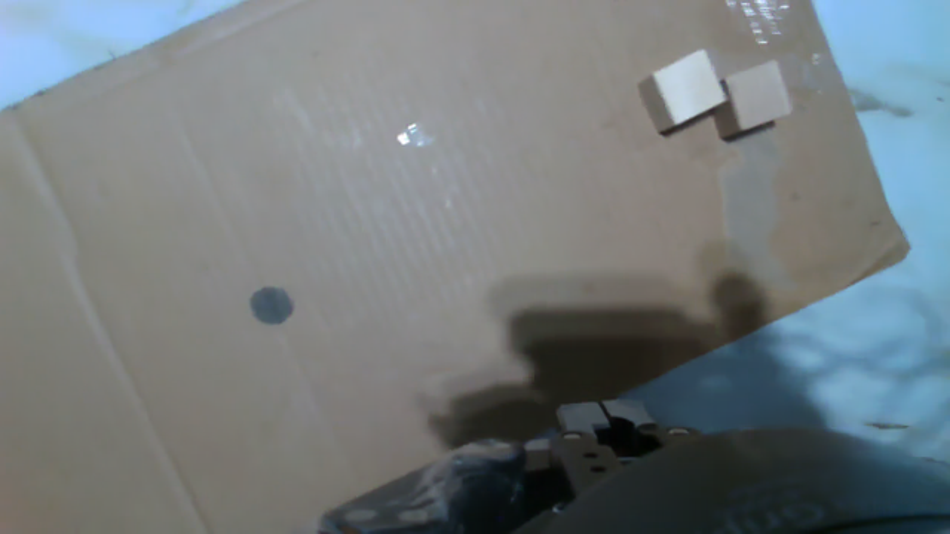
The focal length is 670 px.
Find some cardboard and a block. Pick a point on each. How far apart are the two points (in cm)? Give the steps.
Cardboard: pixel (394, 157), depth ≈ 37.8 cm
Block: pixel (680, 91), depth ≈ 35.6 cm
Difference across the image ≈ 15.8 cm
Depth difference = 37.8 - 35.6 = 2.2 cm
Distance = √(difference across the image² + depth difference²) = √(15.8² + 2.2²) = 16.0 cm
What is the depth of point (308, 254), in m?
0.38
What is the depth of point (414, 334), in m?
0.38
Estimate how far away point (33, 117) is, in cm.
36.5
